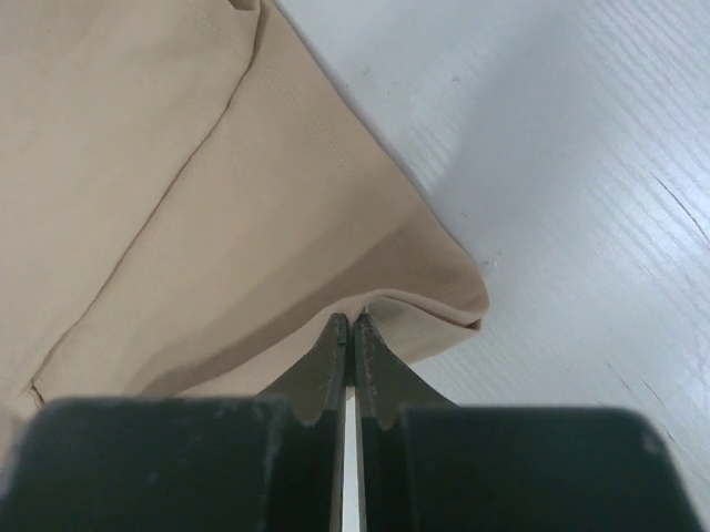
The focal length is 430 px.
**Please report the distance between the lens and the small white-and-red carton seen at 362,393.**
I can't spot any small white-and-red carton.

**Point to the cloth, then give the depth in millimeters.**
189,187, 224 mm

